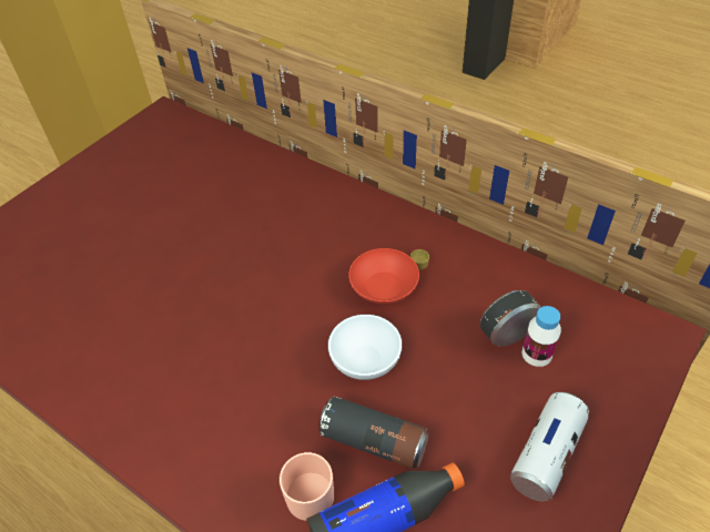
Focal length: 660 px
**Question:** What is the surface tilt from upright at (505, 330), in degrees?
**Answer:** 1

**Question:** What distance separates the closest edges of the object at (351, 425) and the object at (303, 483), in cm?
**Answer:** 4.0

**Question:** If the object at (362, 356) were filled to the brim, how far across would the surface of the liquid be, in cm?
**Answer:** 9.6

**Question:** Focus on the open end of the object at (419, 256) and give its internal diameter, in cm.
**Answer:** 2.8

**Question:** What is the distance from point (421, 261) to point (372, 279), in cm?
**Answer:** 8.7

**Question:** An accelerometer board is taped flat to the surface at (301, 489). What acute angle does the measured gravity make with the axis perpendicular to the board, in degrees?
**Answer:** 0

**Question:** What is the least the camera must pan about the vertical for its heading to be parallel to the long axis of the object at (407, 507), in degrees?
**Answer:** 67

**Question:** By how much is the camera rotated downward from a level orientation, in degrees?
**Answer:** 48

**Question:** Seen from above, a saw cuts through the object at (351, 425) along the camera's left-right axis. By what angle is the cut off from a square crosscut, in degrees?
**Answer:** 65

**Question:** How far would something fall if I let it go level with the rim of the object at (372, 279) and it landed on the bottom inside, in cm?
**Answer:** 2.7

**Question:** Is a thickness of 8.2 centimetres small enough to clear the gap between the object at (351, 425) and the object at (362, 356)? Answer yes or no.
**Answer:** No.

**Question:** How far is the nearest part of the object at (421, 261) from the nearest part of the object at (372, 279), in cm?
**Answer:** 0.9

